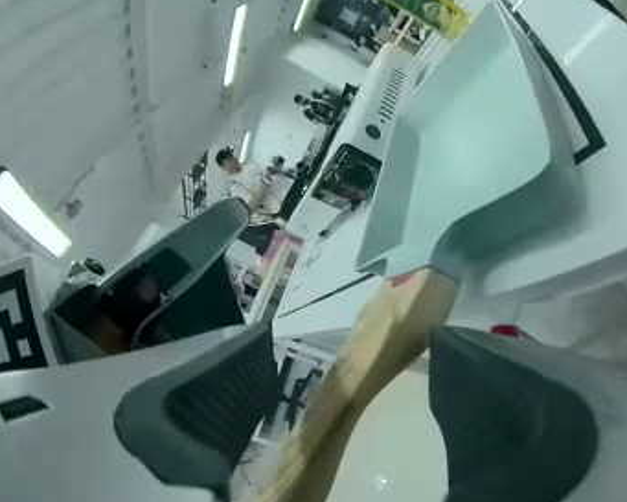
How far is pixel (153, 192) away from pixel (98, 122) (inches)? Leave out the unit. 76.1
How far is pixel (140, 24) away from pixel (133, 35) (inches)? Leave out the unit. 7.1
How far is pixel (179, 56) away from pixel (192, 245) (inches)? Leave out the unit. 149.3
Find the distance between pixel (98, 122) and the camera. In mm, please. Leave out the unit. 2181
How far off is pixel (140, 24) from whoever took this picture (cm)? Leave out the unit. 169.5
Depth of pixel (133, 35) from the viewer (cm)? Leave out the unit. 180.8
